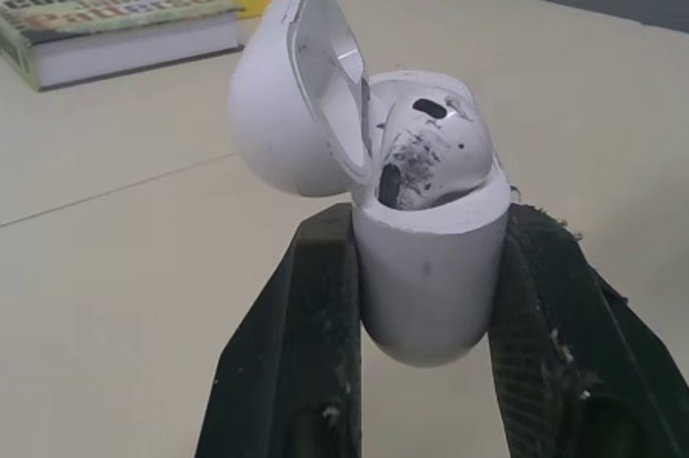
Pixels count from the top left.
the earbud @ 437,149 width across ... 1.4 cm
